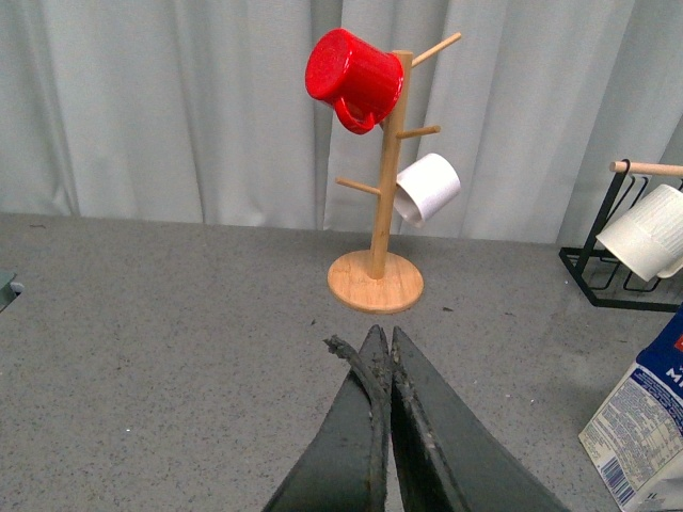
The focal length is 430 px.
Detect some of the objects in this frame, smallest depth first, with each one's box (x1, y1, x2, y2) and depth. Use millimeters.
blue and white carton: [579, 307, 683, 512], 331 mm
red mug: [305, 28, 403, 134], 378 mm
white mug: [394, 154, 461, 227], 495 mm
white mug: [597, 185, 683, 282], 499 mm
wooden mug tree: [328, 33, 461, 314], 567 mm
black dish rack: [559, 160, 683, 313], 620 mm

